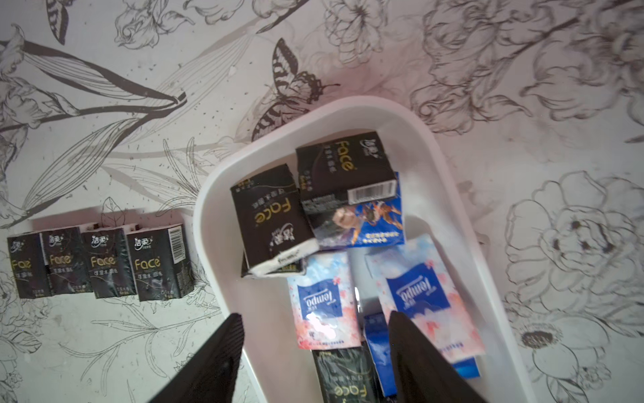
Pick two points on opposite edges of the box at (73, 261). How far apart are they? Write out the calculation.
True size ≈ 6.1 cm
Edges: (68, 227), (79, 292)
Size in the image = √((79 - 68)² + (292 - 227)²) = 66 px
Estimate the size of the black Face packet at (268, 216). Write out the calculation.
True size ≈ 6.5 cm
Edges: (253, 176), (286, 264)
Size in the image = √((286 - 253)² + (264 - 176)²) = 94 px
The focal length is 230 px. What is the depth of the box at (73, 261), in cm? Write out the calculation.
Depth = focal length · true size / size in the image = 230 · 6.1 / 66 = 21.3 cm
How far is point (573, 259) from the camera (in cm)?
17.8
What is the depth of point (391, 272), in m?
0.166
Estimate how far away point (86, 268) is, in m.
0.220
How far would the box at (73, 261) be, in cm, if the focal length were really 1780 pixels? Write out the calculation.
Depth = focal length · true size / size in the image = 1780 · 6.1 / 66 = 164.5 cm
